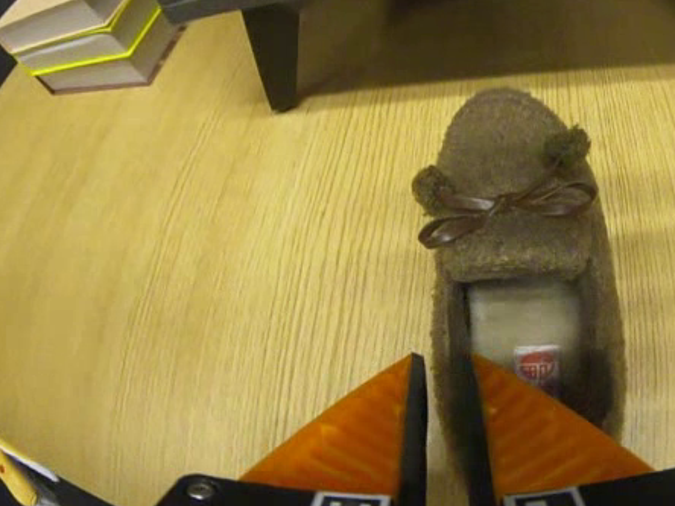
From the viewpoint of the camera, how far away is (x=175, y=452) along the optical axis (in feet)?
0.77

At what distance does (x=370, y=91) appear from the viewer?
289 millimetres

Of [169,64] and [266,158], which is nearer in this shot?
[266,158]

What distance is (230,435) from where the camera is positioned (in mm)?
229

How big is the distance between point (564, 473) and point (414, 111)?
23.6 cm

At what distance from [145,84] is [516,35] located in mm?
295

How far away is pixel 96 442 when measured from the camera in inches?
9.94

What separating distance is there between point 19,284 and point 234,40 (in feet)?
0.93

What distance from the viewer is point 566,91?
242 mm

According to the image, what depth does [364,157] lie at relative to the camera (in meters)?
0.27

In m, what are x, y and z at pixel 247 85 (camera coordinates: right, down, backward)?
(-0.068, -0.132, -0.332)

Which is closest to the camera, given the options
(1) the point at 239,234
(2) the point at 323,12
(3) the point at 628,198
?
(3) the point at 628,198

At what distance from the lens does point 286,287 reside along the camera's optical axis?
0.25 meters

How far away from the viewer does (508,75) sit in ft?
0.86

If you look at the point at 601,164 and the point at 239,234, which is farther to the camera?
the point at 239,234

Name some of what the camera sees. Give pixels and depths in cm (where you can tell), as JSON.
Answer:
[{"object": "wooden floor", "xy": [133, 263], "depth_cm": 29.5}, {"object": "brown fuzzy slipper", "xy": [517, 234]}]

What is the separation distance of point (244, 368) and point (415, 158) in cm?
15.4

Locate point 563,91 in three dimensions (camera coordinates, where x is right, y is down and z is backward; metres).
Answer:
(0.125, -0.101, -0.243)
